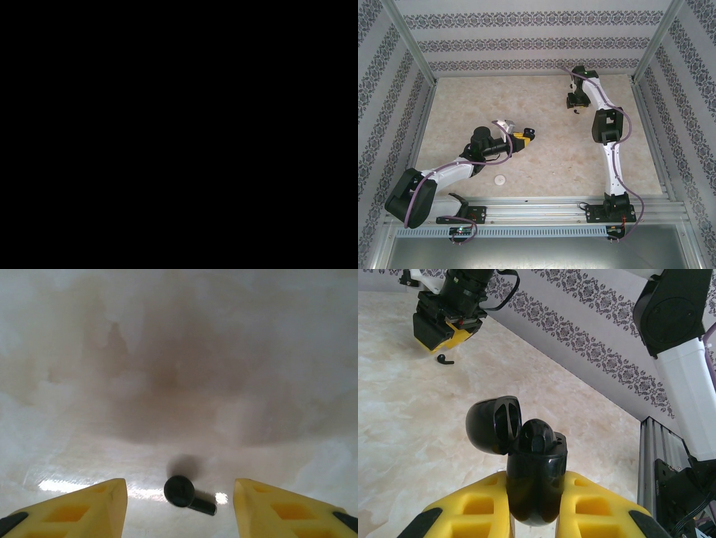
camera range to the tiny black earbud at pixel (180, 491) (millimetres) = 105
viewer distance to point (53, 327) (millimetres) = 93
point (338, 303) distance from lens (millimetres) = 88
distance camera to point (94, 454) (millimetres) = 111
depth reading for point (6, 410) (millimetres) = 105
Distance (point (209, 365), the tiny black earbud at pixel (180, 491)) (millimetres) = 60
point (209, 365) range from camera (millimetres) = 97
